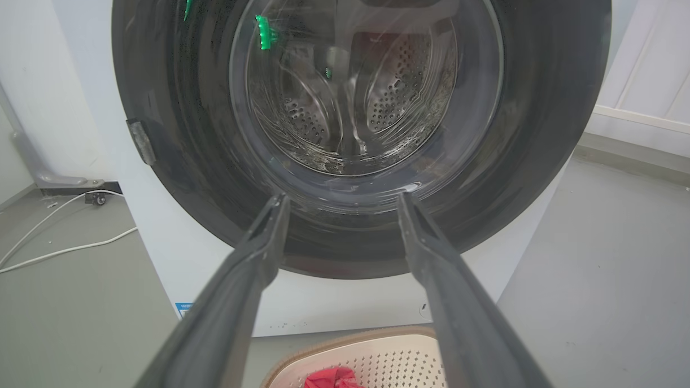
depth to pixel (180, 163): 300 millimetres
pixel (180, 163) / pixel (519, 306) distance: 748 millimetres
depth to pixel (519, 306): 649 millimetres
